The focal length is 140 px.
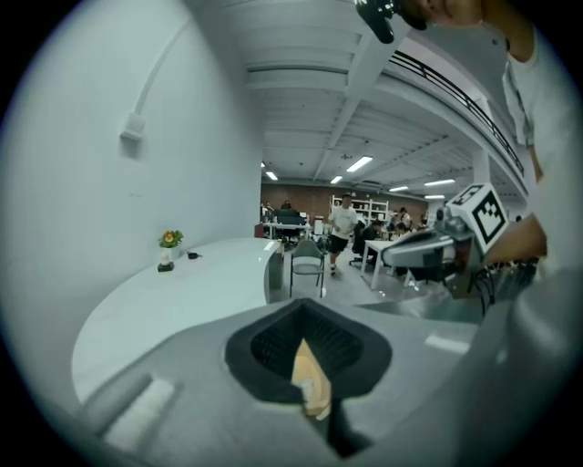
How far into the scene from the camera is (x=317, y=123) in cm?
209.8

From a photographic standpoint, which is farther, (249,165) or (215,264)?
(249,165)

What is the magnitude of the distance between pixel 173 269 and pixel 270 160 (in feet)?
14.40

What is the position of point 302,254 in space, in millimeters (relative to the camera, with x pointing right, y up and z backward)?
(116, -353, -2072)

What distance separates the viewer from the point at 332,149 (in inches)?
108.20

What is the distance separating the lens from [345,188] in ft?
15.89

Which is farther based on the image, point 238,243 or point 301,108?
point 301,108

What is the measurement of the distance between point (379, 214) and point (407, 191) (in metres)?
1.78

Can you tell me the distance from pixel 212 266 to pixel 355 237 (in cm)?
301.3

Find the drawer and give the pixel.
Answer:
[311, 378]

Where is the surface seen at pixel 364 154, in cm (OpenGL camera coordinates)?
(180.1, 198.0, -307.6)

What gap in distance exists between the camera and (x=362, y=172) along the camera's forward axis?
15.190ft

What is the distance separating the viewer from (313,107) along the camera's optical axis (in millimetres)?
1657

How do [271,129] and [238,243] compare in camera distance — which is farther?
[271,129]

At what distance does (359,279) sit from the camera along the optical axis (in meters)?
2.39

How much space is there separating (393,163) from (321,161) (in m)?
2.06

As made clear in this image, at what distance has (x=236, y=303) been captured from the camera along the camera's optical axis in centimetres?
35.4

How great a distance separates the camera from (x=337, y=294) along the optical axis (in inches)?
76.41
